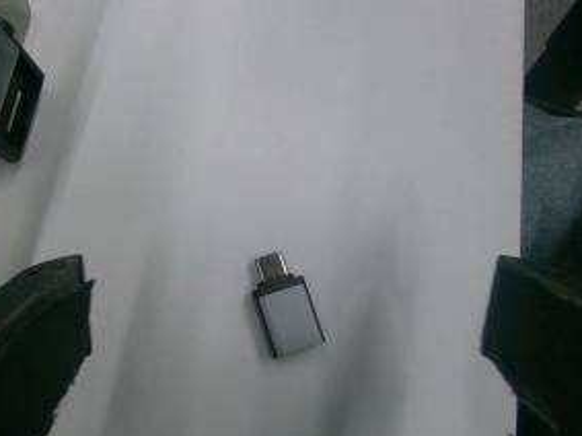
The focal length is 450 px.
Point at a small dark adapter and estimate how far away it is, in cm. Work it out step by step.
Pixel: (280, 295)
Endpoints: (267, 255), (299, 351)
Size in pixels = sqrt((299 - 267)^2 + (351 - 255)^2) = 101 px
Actual size ≈ 2.6 cm
Distance = focal length * actual size / size in pixels = 450 * 2.6 / 101 = 11.6 cm
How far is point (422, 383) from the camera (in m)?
0.118
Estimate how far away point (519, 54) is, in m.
0.144
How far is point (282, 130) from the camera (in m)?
0.130
